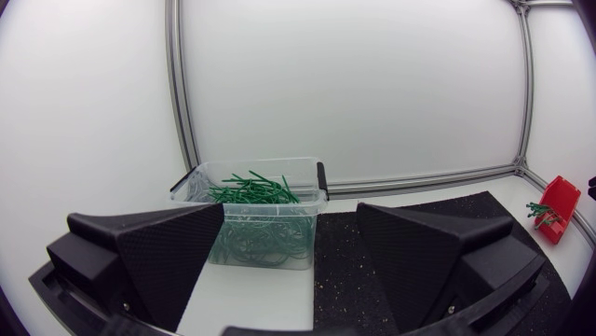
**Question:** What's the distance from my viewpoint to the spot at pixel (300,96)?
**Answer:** 22.2 inches

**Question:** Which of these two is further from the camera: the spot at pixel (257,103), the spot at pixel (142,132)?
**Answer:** The spot at pixel (257,103)

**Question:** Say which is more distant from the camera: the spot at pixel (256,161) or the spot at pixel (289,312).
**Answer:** The spot at pixel (256,161)

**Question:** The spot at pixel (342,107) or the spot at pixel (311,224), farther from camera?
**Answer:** The spot at pixel (342,107)

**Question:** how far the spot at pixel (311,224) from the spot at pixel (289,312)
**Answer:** 6.4 inches

